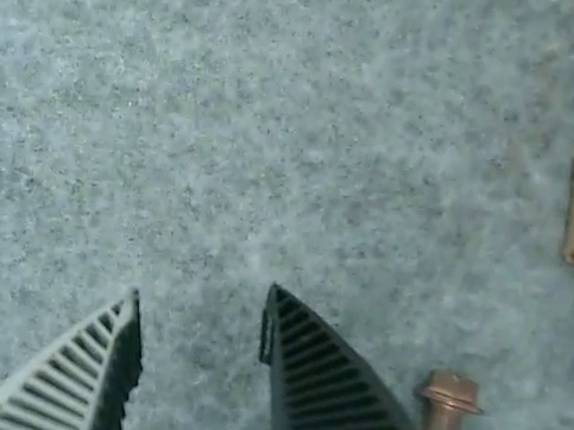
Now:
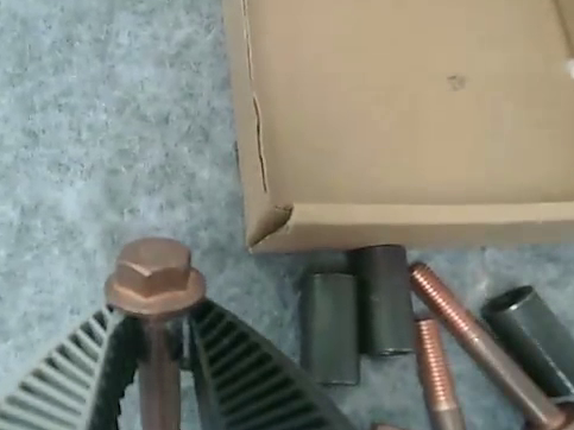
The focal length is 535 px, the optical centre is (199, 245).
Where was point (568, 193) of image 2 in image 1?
out of view
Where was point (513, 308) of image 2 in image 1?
out of view
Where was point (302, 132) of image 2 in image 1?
out of view
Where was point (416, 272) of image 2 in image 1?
out of view
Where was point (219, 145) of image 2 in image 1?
[557, 155]
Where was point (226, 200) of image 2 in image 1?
[553, 205]
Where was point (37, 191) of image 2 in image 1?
[392, 146]
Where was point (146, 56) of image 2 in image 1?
[511, 57]
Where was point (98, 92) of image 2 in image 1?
[462, 75]
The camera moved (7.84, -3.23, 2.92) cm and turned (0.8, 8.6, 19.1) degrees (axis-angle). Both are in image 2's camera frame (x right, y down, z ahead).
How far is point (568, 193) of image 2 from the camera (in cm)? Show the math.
Match in image 1: out of view, so can't triangulate
Estimated depth ≈ 20.9 cm
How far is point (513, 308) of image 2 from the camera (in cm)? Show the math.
Match in image 1: out of view, so can't triangulate
Estimated depth ≈ 17.8 cm
